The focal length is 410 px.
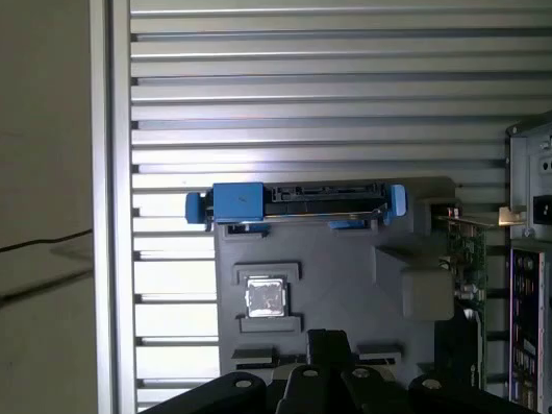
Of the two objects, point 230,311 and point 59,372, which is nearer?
point 230,311

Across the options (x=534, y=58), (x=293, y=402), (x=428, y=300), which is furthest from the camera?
(x=534, y=58)

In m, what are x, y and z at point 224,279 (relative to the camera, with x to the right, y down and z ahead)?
(-0.046, 0.065, 0.368)

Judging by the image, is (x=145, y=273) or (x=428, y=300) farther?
(x=145, y=273)

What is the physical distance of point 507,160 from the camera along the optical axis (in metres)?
0.357

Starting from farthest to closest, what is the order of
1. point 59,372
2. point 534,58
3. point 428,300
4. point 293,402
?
point 59,372
point 534,58
point 428,300
point 293,402

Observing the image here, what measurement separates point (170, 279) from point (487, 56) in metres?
0.352

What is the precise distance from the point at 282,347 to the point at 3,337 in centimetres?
118.7

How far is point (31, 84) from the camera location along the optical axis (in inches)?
47.89

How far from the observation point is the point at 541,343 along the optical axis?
12.03 inches

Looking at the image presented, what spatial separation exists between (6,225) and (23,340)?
0.335 m

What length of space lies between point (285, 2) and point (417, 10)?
11.9 cm

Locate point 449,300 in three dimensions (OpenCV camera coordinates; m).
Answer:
(0.097, 0.053, 0.224)

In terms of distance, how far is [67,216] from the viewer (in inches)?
47.53

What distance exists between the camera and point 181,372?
0.378 meters

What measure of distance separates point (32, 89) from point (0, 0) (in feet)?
0.876

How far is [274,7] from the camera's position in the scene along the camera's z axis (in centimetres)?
37.5

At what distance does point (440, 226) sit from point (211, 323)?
0.709 feet

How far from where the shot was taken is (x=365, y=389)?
0.334 ft

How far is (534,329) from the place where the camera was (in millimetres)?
315

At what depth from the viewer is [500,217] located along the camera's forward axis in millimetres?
241

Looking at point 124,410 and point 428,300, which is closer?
point 428,300

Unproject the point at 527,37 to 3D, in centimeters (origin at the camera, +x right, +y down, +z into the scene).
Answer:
(22.7, -15.3, 36.0)
